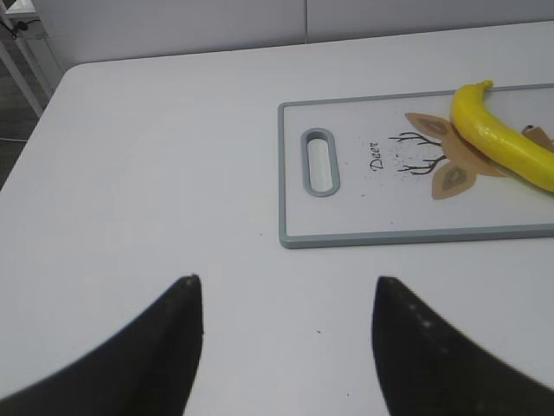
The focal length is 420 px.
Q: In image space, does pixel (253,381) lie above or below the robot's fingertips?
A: below
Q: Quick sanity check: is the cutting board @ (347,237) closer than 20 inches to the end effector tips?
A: yes
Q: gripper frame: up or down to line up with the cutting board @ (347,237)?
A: down
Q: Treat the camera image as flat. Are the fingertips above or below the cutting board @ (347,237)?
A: below
